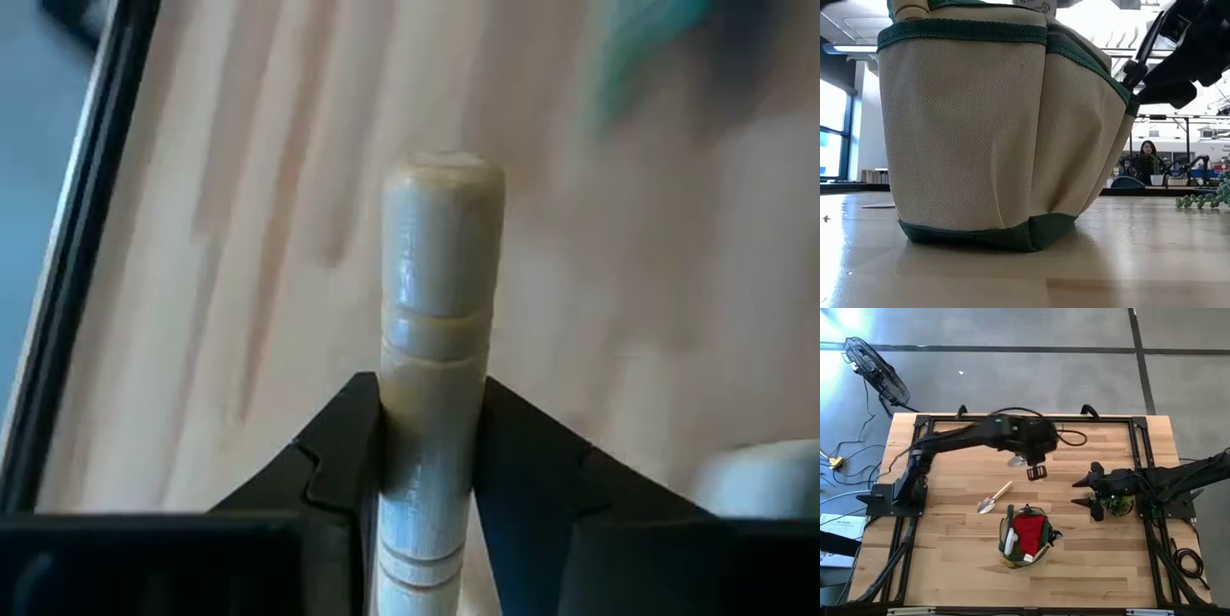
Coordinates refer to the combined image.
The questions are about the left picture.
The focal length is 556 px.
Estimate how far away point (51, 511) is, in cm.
39.9
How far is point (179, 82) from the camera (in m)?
0.39
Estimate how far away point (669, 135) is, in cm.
31.7
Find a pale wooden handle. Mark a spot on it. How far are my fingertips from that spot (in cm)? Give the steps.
Where the fingertips would meet: at (422, 410), depth ≈ 11.0 cm
Pale wooden handle: at (439, 257), depth ≈ 8.0 cm
Forward = object depth − fingertip depth = 8.0 − 11.0 = -3.0 cm
Right of the fingertips ≈ 0.0 cm
Down from the fingertips ≈ -2.7 cm
Straight-line distance = √(forward² + right² + down²) = √((-3.0)² + 0.0² + (-2.7)²) = 4.0 cm
